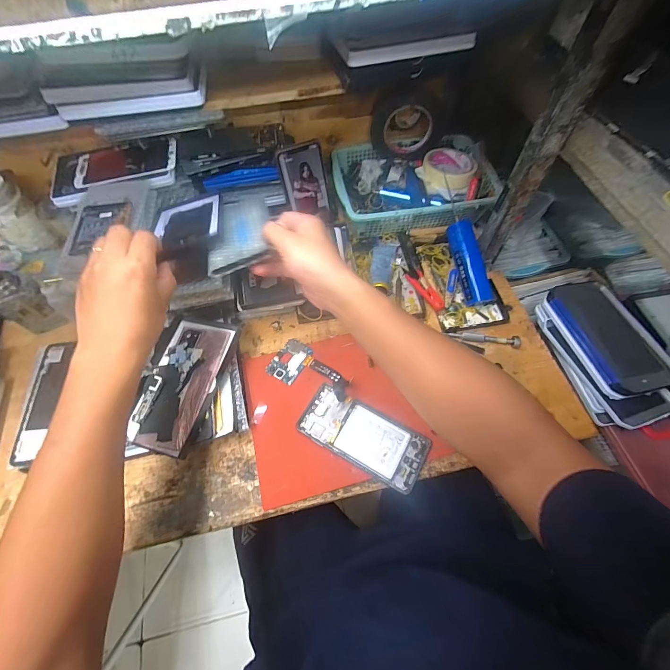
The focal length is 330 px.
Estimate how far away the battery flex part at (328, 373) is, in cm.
47.1
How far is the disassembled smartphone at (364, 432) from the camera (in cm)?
43.3
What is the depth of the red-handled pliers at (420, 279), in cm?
54.9
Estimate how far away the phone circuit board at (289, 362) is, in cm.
49.2
